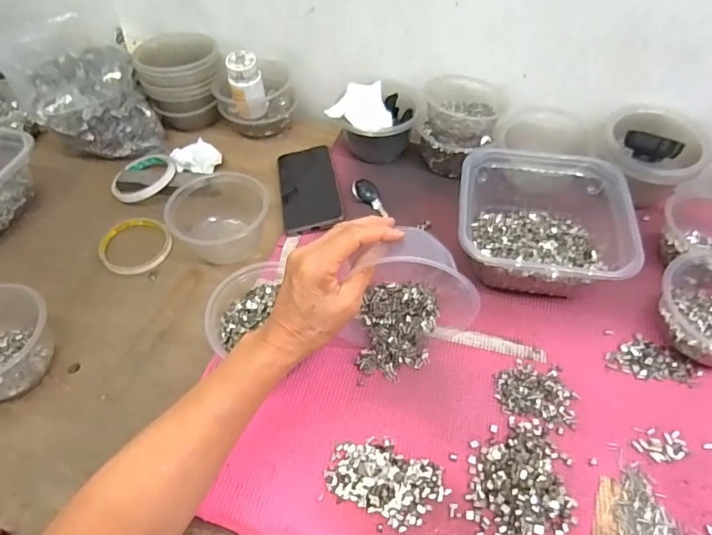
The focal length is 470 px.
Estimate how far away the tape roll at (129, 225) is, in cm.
57.8
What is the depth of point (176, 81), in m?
0.650
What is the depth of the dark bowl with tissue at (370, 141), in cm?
65.3
